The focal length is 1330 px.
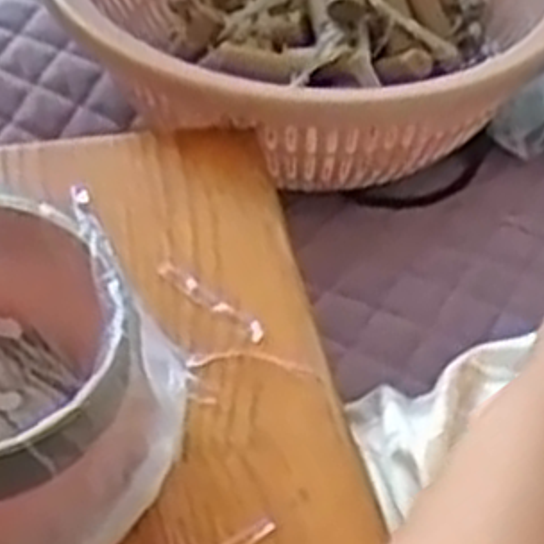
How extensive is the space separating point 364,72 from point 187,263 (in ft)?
0.679

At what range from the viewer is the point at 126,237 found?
576mm

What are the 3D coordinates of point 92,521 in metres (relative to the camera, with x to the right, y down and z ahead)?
(-0.061, 0.084, 0.451)

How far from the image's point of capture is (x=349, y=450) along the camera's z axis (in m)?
0.511

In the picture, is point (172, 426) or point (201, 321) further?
point (201, 321)

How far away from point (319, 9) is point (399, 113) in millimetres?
165

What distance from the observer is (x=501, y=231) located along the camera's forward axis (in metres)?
0.714

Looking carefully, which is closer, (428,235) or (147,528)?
(147,528)

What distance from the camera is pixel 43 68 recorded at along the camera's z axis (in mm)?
790

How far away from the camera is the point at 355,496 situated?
0.499 m

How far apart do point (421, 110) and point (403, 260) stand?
0.361 feet

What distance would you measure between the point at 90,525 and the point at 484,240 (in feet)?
1.082

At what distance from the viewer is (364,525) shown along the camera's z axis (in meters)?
0.493

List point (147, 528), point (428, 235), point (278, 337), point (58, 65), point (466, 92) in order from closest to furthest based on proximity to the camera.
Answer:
point (147, 528) < point (278, 337) < point (466, 92) < point (428, 235) < point (58, 65)

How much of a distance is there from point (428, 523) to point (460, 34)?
555 millimetres

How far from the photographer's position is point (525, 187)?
744 millimetres

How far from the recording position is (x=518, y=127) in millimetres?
745

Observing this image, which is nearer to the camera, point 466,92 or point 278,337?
point 278,337

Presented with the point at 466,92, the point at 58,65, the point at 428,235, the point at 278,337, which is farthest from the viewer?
the point at 58,65

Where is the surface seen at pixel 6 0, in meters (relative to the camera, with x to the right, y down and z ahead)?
(-0.159, -0.163, 0.823)

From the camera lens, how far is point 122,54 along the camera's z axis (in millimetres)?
631

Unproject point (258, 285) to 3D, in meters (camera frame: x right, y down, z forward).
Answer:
(-0.005, 0.006, 0.558)

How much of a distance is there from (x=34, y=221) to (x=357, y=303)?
0.249m
